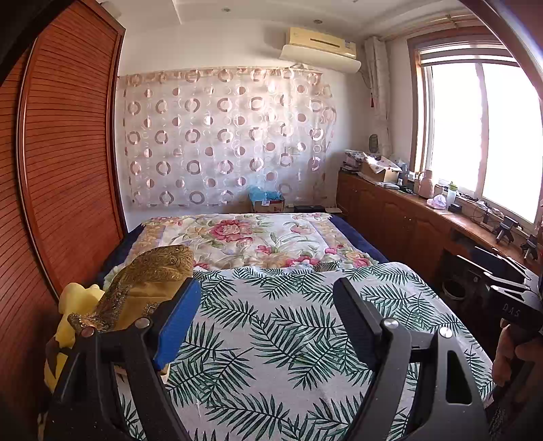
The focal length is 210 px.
Input: What is the depth value of pixel (x=431, y=192)? Answer in a sentence.
Output: It's about 1.23 meters away.
Input: camera to pixel (x=201, y=199) distance pls
Answer in a sentence.
Output: I'd estimate 2.04 meters.
Input: Could you estimate how far pixel (x=177, y=375) is from the camera? Tell me briefly.
Output: Maybe 0.23 meters.
Input: What distance is pixel (x=378, y=69) from the camera at? Answer in a sentence.
Output: I'd say 1.44 meters.
Input: Does the camera see pixel (x=374, y=232) from a shorter distance than pixel (x=330, y=254)? Answer yes or no.
Output: No
Input: In this picture, how far from the camera is pixel (x=350, y=242)? Tell me briefly.
Output: About 1.17 meters.
